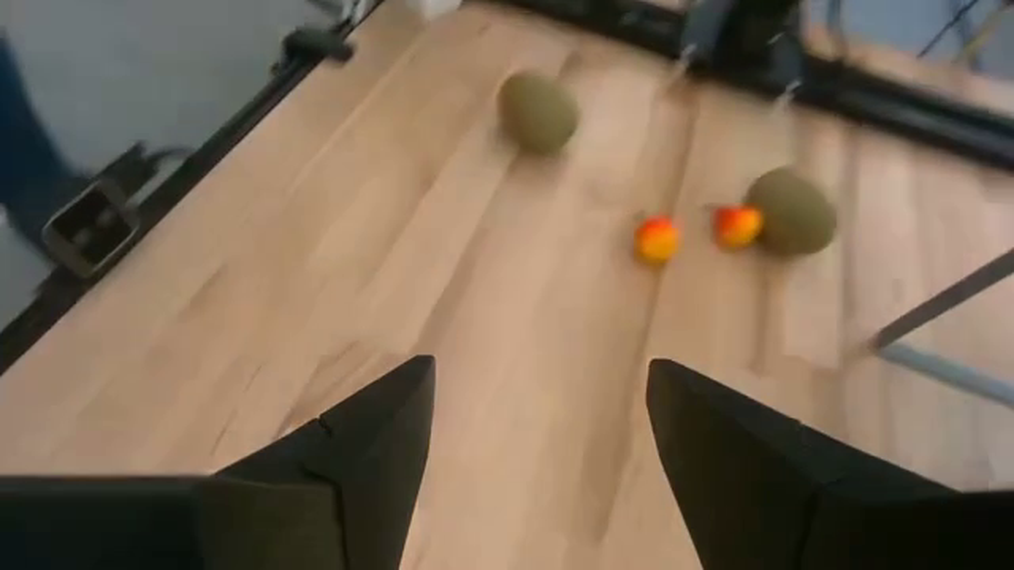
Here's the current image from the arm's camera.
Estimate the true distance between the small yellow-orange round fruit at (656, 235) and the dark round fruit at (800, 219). Estimated: 11.3 cm.
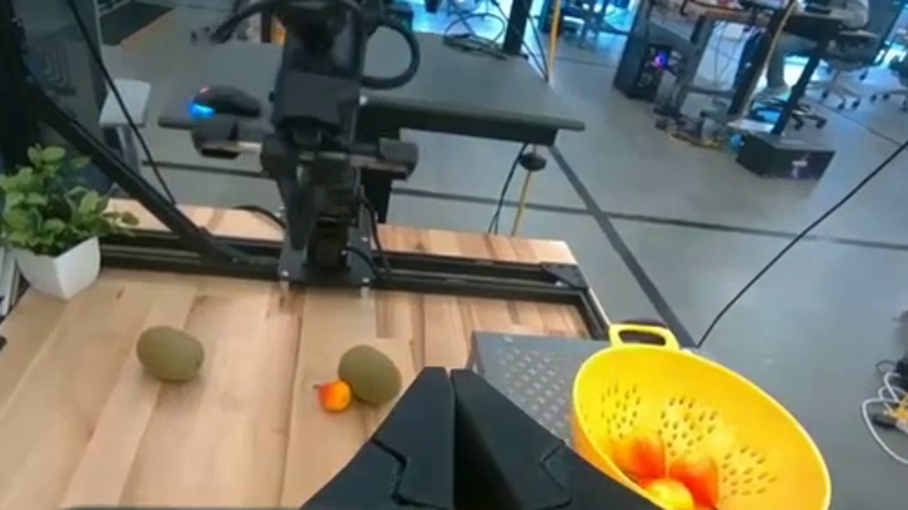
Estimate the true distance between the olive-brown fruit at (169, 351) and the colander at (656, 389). Estimated: 46.2 cm.
